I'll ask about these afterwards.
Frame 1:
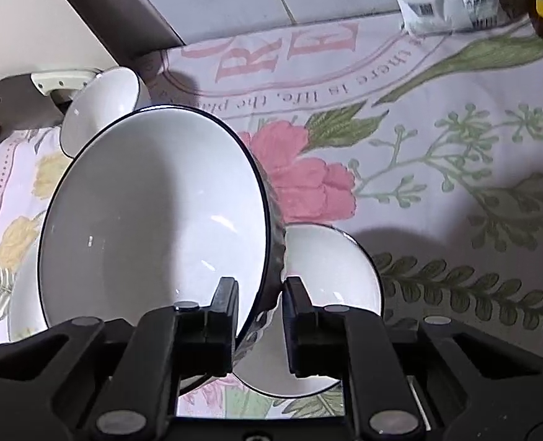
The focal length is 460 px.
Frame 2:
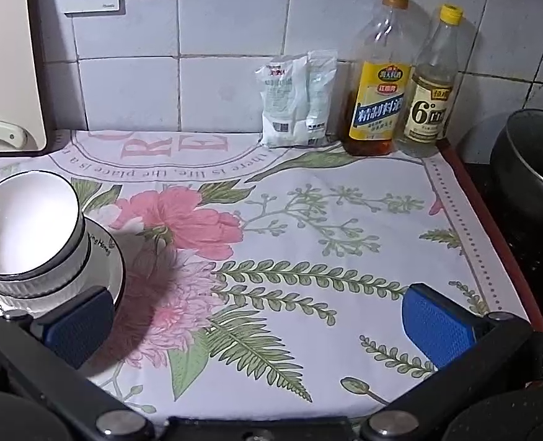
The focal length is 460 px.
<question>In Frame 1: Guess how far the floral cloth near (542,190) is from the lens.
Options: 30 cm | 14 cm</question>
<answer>30 cm</answer>
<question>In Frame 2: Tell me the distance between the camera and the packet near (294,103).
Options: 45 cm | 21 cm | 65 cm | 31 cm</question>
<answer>65 cm</answer>
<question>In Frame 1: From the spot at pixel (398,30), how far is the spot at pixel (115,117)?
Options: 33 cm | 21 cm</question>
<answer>33 cm</answer>
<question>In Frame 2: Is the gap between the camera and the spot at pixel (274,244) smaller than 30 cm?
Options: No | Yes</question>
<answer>No</answer>
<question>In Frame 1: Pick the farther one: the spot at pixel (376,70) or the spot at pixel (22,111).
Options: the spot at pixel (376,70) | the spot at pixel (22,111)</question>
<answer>the spot at pixel (22,111)</answer>
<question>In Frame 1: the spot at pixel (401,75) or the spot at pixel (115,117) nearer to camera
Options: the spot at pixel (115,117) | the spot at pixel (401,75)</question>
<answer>the spot at pixel (401,75)</answer>
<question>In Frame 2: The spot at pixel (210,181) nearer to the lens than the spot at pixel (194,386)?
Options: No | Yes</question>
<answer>No</answer>
